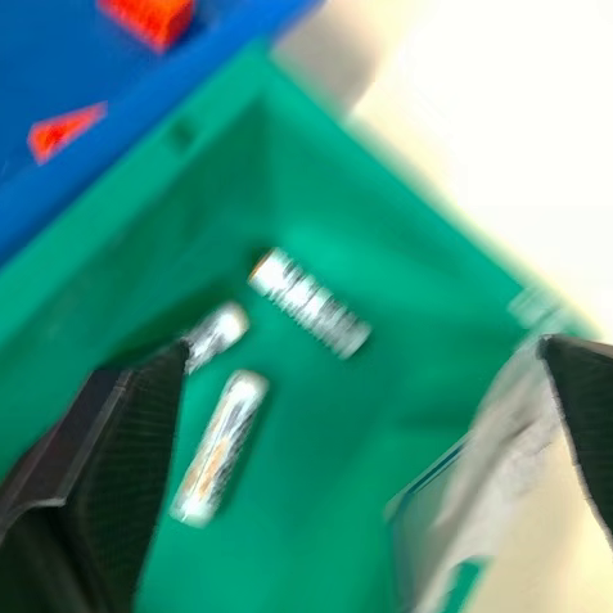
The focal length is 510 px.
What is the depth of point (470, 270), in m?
0.14
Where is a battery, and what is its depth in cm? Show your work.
Location: (276, 276)
Endpoints: (259, 262), (360, 346)
Apparent span = sqrt((360 - 259)^2 + (346 - 262)^2) = 131 px
Physical span: about 5.0 cm
Distance from the camera = focal length * physical span / apparent span = 510 * 5.0 / 131 = 19.5 cm
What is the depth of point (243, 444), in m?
0.18
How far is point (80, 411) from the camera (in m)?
0.07
